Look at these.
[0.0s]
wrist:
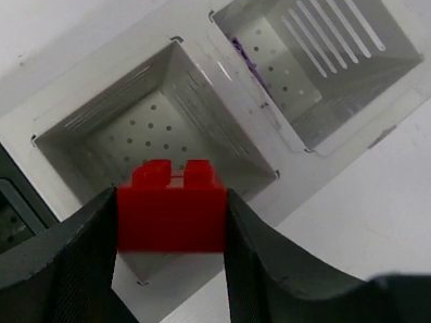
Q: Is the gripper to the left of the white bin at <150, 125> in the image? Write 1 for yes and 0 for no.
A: 0
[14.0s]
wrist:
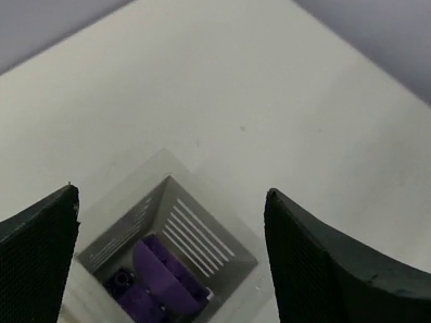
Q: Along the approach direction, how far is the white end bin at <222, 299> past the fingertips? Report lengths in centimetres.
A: 0.6
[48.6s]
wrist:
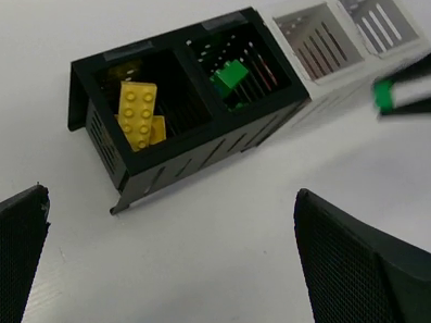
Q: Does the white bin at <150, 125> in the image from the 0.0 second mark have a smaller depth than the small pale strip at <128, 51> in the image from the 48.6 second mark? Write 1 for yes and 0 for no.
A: 1
